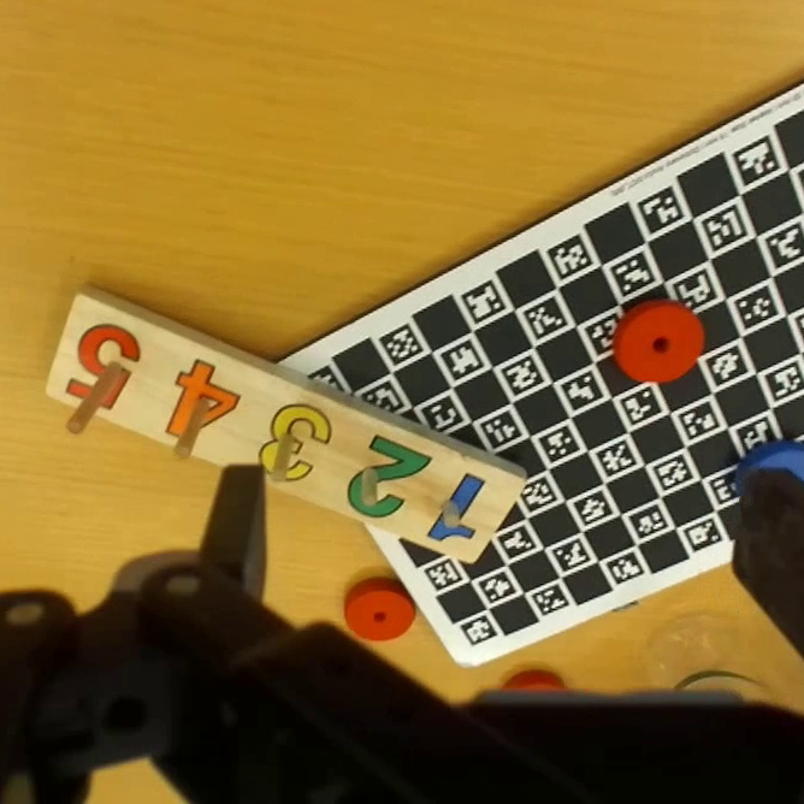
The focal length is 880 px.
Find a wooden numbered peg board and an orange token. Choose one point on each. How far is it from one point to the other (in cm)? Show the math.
Wooden numbered peg board: at (256, 405), depth ≈ 38.9 cm
Orange token: at (657, 336), depth ≈ 37.3 cm
Offset across the image ≈ 17.3 cm
Depth offset = 38.9 - 37.3 = 1.6 cm
Distance = sqrt(offset across the image^2 + depth offset^2) = sqrt(17.3^2 + 1.6^2) = 17.4 cm
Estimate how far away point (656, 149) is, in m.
0.355
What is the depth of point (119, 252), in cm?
37.4
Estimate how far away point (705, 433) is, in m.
0.403
